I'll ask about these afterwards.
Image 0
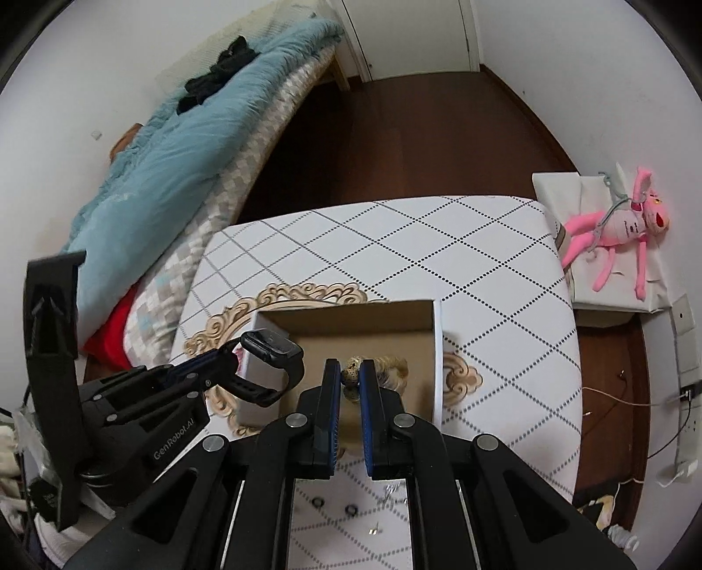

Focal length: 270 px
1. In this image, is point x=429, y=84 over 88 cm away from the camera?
Yes
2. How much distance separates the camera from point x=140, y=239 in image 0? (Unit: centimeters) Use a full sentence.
Point x=140, y=239 in image 0 appears at a camera distance of 39.2 cm.
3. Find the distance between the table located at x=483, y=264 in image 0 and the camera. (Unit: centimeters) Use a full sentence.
The table located at x=483, y=264 in image 0 has a depth from the camera of 28.6 cm.
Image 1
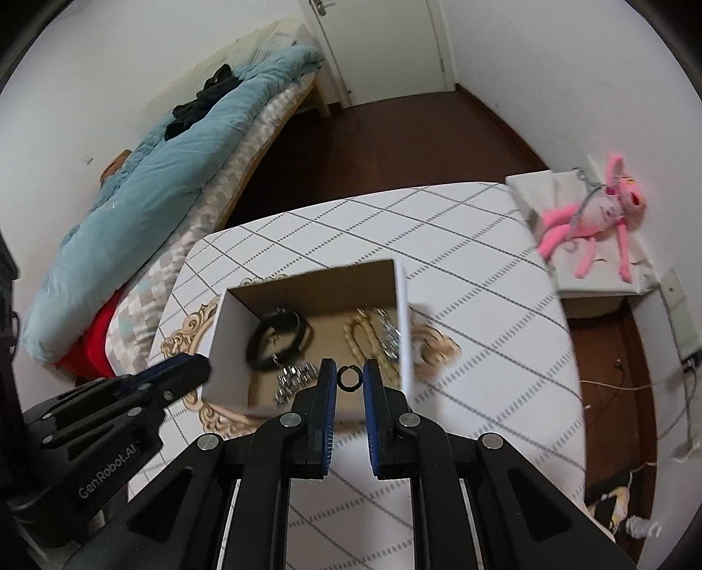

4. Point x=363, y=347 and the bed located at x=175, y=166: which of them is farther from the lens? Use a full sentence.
Of point x=363, y=347 and the bed located at x=175, y=166, the one with the larger depth is the bed located at x=175, y=166.
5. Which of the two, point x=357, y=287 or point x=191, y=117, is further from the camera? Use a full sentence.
As for point x=357, y=287 and point x=191, y=117, the farther away is point x=191, y=117.
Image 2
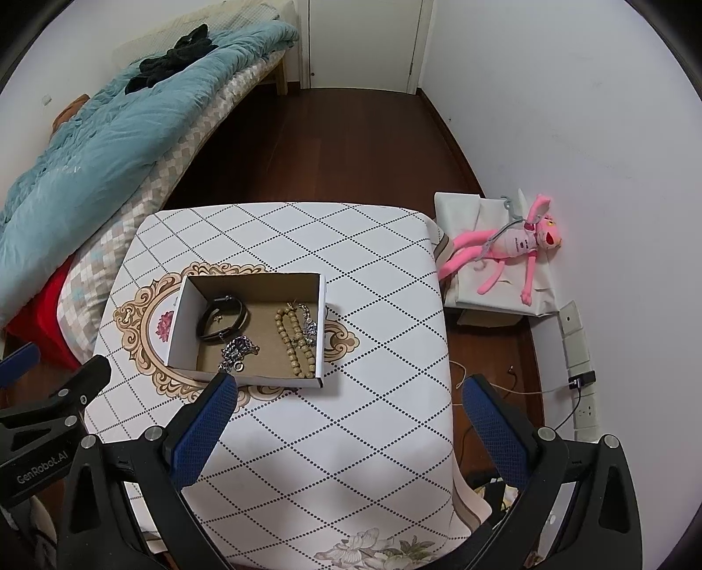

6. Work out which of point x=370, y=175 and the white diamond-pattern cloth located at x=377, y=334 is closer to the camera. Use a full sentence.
Of point x=370, y=175 and the white diamond-pattern cloth located at x=377, y=334, nearest the camera position is the white diamond-pattern cloth located at x=377, y=334.
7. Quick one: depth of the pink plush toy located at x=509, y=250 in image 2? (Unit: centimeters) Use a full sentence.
The photo places the pink plush toy located at x=509, y=250 in image 2 at a depth of 68.5 cm.
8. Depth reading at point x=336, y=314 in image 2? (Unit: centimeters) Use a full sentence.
Along the camera's viewing axis, point x=336, y=314 in image 2 is 36.0 cm out.
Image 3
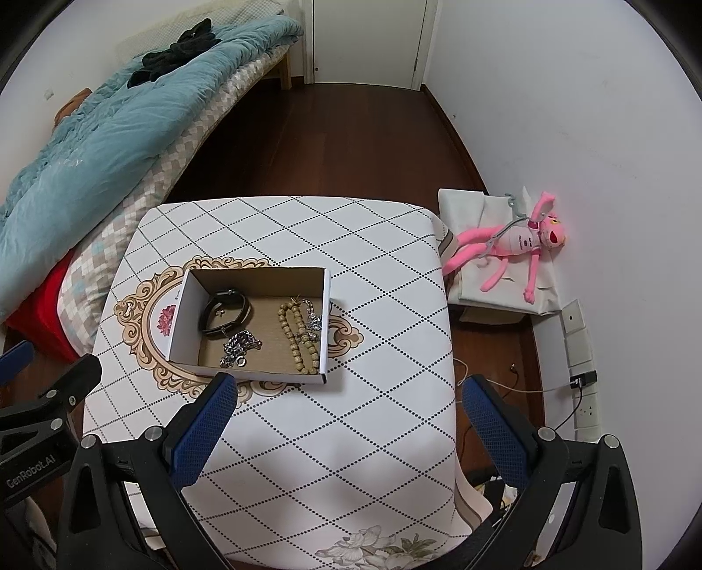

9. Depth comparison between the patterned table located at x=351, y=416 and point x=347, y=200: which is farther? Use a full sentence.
Between point x=347, y=200 and the patterned table located at x=351, y=416, the one that lies farther from the camera is point x=347, y=200.
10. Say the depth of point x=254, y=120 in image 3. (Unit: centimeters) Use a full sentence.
Seen from the camera, point x=254, y=120 in image 3 lies at a depth of 135.4 cm.
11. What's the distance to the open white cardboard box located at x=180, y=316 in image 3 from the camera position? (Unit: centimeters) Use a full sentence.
The distance from the camera to the open white cardboard box located at x=180, y=316 in image 3 is 27.3 cm.
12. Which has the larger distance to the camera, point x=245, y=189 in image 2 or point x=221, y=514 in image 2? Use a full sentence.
Of the two, point x=245, y=189 in image 2 and point x=221, y=514 in image 2, the farther is point x=245, y=189 in image 2.
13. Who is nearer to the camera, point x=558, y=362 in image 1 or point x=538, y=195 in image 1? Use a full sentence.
Of point x=558, y=362 in image 1 and point x=538, y=195 in image 1, the shallower in depth is point x=558, y=362 in image 1.
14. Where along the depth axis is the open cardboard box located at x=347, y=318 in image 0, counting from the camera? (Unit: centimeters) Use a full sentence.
From the lens, the open cardboard box located at x=347, y=318 in image 0 is about 26.2 cm away.
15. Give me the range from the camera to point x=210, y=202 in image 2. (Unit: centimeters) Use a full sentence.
Point x=210, y=202 in image 2 has a depth from the camera of 105.3 cm.
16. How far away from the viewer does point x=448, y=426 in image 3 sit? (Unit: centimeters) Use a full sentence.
The distance from the camera to point x=448, y=426 in image 3 is 29.3 cm.
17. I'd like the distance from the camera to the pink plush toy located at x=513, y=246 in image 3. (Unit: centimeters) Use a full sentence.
The pink plush toy located at x=513, y=246 in image 3 sits 67.2 cm from the camera.
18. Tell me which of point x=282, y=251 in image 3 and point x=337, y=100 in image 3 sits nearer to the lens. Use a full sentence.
Of point x=282, y=251 in image 3 and point x=337, y=100 in image 3, the lower depth value goes to point x=282, y=251 in image 3.
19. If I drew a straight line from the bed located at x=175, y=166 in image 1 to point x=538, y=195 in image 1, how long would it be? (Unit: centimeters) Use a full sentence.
The distance of the bed located at x=175, y=166 in image 1 from point x=538, y=195 in image 1 is about 93.2 cm.
